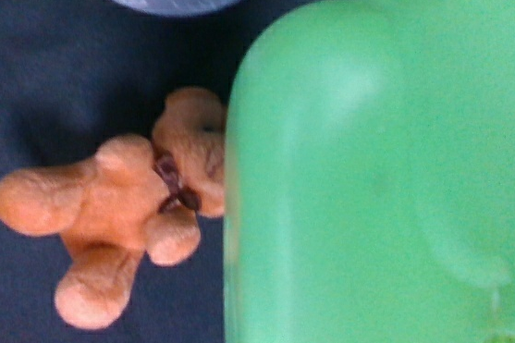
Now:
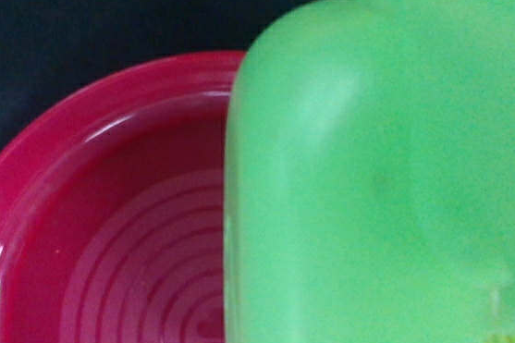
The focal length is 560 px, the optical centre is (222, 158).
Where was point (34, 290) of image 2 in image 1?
out of view
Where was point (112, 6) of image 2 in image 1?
[20, 337]
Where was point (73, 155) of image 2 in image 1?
out of view
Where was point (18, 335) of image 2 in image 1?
out of view
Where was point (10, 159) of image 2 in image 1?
out of view
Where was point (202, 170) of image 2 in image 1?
out of view
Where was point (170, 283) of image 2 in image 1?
out of view
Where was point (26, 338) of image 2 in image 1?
out of view
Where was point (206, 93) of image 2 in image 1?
out of view
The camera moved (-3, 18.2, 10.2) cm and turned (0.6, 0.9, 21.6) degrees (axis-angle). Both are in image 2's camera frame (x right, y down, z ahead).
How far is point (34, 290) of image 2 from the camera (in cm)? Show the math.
Match in image 1: out of view, so can't triangulate
Depth ≈ 18.7 cm
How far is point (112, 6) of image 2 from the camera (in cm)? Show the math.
Match in image 1: (20, 337)
Lens distortion: small
Corrected for the turn = (20, 337) rotated by (-0.6, -0.9, -21.6) degrees = (91, 408)
Disparity in y = 408 − 6 = 402 px
Pixels from centre = 408 − 158 = 250 px
Depth = (focal length × move down − pixels from centre × move ahead) / disparity = (560 × 18.2 − 250 × 10.2) / 402 = (10192 − 2550) / 402 = 7642 / 402 = 19.0 cm
